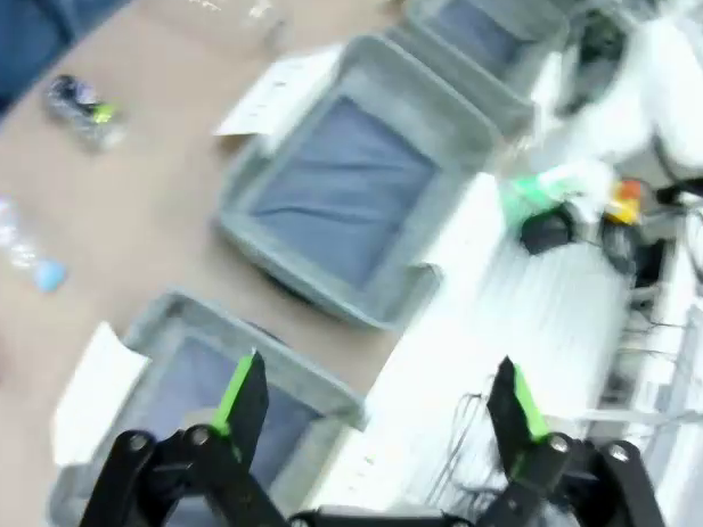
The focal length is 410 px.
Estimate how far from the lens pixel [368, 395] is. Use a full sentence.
Pixel [368, 395] lies at roughly 453 mm from the camera.
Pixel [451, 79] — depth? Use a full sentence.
Along the camera's viewing axis, pixel [451, 79] is 502 mm out.
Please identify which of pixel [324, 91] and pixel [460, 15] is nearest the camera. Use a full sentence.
Measured from the camera, the closer of pixel [324, 91] and pixel [460, 15] is pixel [324, 91].
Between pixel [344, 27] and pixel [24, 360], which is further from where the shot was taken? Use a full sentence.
Checking pixel [24, 360] against pixel [344, 27], the farther from the camera turns out to be pixel [344, 27].
